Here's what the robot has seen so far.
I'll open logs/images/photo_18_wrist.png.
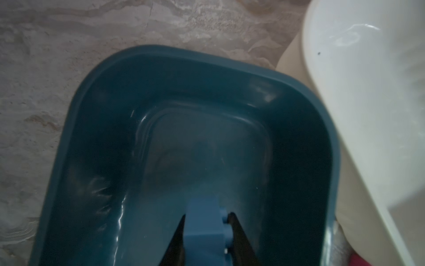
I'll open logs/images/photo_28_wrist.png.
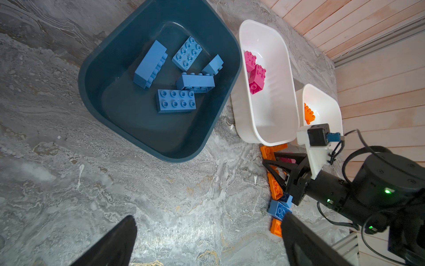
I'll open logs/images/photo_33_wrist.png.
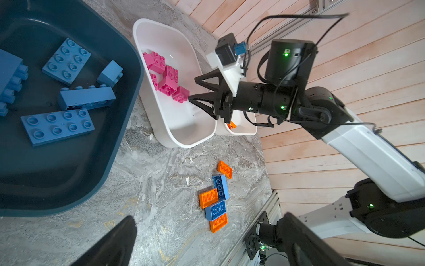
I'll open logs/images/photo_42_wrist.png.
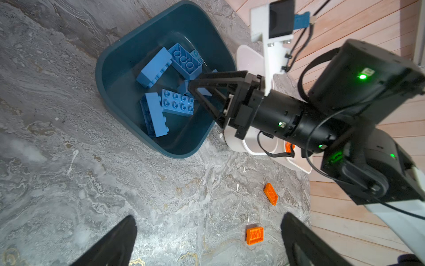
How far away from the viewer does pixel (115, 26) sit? roughly 23.5 centimeters
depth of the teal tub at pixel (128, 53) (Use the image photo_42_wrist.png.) roughly 20.7 centimeters
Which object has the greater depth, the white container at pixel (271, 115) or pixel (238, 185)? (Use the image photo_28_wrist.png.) the white container at pixel (271, 115)
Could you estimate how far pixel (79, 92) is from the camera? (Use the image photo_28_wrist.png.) roughly 15.0 centimeters
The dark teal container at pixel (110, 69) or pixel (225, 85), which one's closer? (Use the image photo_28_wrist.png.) the dark teal container at pixel (110, 69)
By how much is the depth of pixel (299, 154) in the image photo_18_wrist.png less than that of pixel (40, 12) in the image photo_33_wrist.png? 8.8 centimeters
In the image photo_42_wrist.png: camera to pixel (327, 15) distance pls roughly 48.6 centimeters
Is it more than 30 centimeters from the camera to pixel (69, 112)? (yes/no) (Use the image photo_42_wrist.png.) no
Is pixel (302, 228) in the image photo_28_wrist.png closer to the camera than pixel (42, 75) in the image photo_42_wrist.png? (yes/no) yes
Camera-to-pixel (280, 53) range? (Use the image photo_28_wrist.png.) roughly 37.2 centimeters
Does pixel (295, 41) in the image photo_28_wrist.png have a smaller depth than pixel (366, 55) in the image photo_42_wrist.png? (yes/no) no
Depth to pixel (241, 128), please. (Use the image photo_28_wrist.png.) roughly 31.4 centimeters
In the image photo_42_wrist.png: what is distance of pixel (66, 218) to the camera roughly 17.9 centimeters
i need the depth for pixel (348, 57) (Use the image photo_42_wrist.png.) roughly 13.9 centimeters
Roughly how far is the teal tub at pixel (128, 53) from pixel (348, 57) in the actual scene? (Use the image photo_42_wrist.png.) roughly 25.4 centimeters
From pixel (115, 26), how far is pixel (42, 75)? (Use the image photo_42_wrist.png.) roughly 12.3 centimeters
